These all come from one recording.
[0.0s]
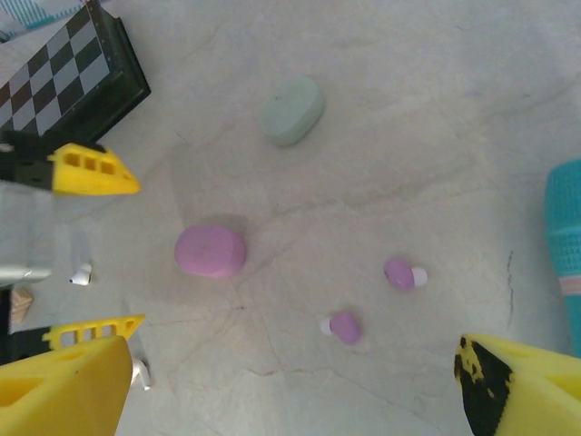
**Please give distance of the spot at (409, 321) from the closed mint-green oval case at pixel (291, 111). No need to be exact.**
7 inches

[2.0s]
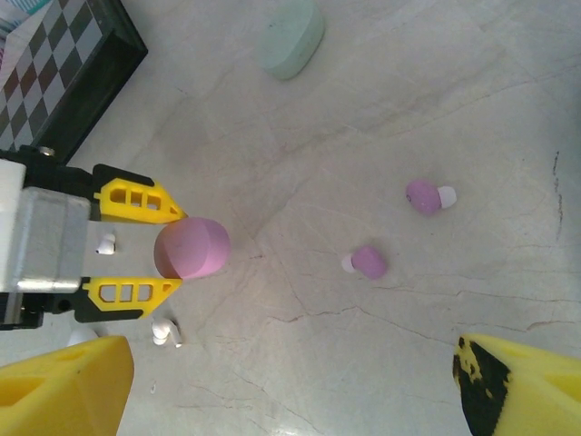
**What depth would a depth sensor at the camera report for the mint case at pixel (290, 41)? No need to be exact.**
10 inches

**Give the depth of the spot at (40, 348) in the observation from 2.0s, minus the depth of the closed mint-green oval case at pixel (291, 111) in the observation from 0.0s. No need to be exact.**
5 inches

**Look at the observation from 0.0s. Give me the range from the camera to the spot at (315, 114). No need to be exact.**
12 inches

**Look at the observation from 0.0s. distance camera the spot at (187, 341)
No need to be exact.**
12 inches

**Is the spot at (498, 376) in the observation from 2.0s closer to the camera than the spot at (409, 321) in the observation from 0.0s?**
Yep

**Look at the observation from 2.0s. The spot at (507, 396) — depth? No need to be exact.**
3 inches

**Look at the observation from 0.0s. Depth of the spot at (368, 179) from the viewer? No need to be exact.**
11 inches

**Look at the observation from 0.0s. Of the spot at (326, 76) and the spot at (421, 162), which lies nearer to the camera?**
The spot at (421, 162)

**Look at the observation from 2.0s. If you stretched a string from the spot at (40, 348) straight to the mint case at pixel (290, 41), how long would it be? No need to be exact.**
17 inches

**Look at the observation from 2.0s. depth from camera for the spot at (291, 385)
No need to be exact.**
9 inches

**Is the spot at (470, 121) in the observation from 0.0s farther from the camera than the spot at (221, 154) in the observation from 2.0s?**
Nope

